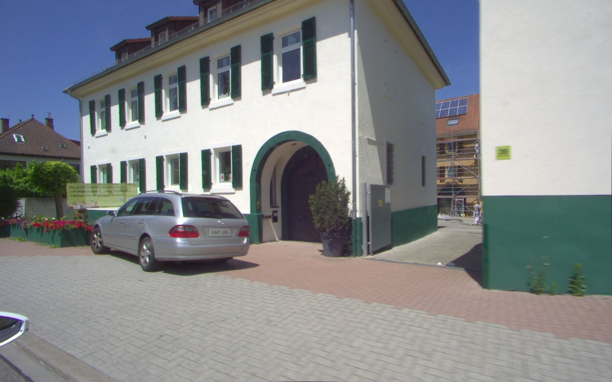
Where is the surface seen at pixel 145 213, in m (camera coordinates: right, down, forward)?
(-3.22, 0.32, 6.26)

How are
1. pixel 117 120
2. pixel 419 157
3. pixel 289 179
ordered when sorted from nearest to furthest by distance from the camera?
pixel 289 179
pixel 419 157
pixel 117 120

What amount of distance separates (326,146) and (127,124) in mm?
12020

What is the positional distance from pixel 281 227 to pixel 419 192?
22.8 feet

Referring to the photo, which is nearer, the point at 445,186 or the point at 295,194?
the point at 295,194

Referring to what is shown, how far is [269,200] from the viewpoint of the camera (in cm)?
1219

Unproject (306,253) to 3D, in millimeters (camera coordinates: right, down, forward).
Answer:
(-8, 1640, 9359)

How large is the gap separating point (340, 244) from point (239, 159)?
17.2 ft

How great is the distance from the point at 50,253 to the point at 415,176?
13.3m

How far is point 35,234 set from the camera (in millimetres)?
9815

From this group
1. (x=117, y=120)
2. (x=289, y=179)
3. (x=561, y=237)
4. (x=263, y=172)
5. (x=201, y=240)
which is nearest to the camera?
(x=561, y=237)

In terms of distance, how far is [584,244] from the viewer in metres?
4.37

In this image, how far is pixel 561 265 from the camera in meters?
4.50

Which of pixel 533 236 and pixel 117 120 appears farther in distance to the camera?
pixel 117 120

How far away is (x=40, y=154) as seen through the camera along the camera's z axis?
1350 inches

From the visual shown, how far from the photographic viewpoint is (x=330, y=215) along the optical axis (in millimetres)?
8595

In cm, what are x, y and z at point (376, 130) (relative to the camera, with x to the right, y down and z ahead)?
(233, -211, 1037)

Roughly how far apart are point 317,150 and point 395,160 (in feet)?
12.3

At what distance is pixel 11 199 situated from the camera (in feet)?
40.6

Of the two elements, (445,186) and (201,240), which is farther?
(445,186)

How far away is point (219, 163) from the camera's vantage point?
12806 mm

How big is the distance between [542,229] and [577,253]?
494 millimetres

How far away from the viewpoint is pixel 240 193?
39.0ft
